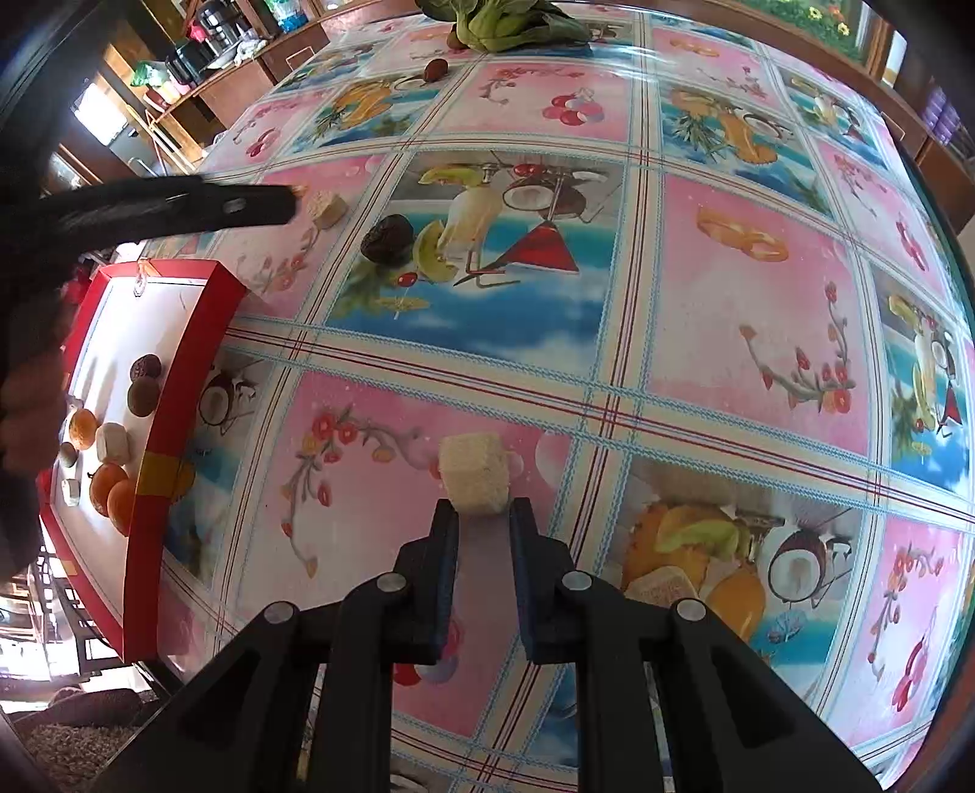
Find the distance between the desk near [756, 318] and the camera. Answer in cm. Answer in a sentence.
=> Seen from the camera, the desk near [756, 318] lies at a depth of 12.9 cm.
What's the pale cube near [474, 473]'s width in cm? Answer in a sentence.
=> The width of the pale cube near [474, 473] is 2.3 cm.
